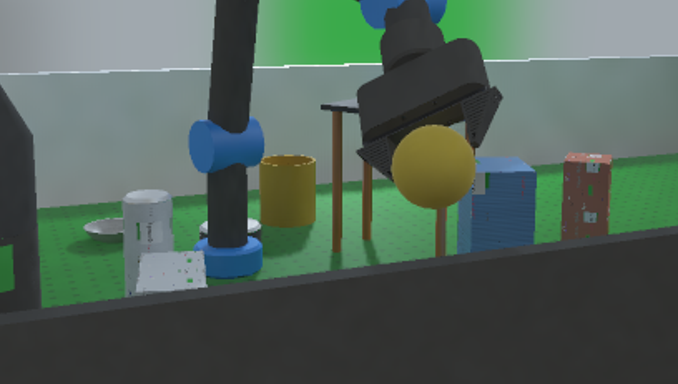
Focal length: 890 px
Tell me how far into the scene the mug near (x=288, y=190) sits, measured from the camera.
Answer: About 1.35 metres.
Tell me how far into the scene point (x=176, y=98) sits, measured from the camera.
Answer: About 1.60 metres.
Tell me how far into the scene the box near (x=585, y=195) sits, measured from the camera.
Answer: About 1.20 metres.
